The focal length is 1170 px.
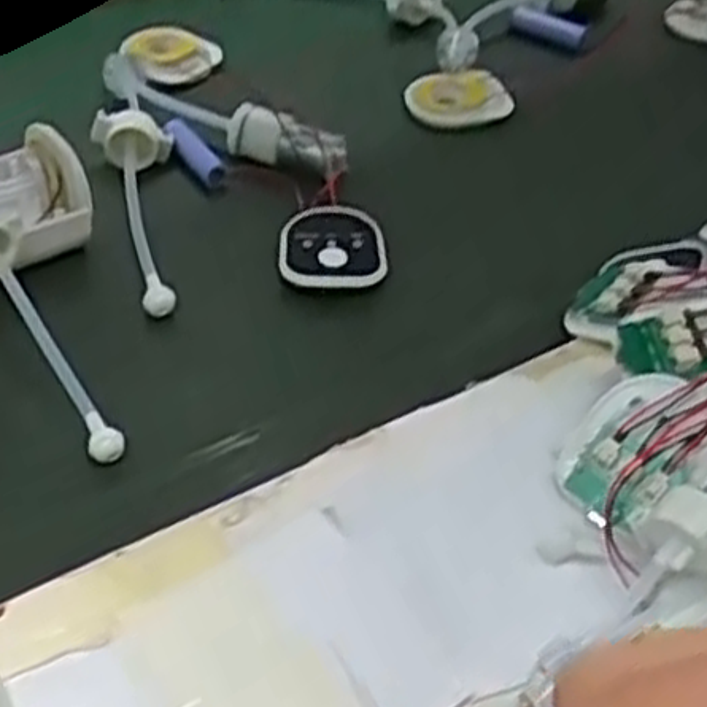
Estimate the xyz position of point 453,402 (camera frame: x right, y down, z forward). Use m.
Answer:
(0.040, 0.020, 0.478)

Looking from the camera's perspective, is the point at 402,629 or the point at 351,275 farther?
the point at 351,275

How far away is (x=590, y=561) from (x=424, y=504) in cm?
6.2

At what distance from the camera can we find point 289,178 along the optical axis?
0.607 metres

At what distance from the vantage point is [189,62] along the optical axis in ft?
2.232

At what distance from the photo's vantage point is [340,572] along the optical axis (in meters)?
0.405

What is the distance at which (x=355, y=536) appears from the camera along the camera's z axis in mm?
414

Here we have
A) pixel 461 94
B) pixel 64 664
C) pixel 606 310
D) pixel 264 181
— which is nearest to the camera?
pixel 64 664

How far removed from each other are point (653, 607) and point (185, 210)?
1.011 feet

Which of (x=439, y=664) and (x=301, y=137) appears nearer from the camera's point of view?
(x=439, y=664)

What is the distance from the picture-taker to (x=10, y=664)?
368mm

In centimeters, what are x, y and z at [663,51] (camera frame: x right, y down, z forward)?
(18.8, -18.3, 74.1)

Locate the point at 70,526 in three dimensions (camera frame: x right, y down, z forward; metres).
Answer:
(-0.110, 0.067, 0.445)

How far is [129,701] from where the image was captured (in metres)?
0.367

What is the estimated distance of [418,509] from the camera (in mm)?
427

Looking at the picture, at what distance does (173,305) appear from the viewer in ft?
1.749

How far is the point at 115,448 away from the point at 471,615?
0.159 m

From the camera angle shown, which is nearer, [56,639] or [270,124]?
[56,639]

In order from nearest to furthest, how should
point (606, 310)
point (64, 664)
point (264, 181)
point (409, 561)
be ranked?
1. point (64, 664)
2. point (409, 561)
3. point (606, 310)
4. point (264, 181)

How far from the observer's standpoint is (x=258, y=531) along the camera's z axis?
41.7 centimetres

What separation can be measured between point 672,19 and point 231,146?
308 millimetres

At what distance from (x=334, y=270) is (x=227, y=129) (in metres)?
0.121

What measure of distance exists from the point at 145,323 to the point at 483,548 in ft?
0.661
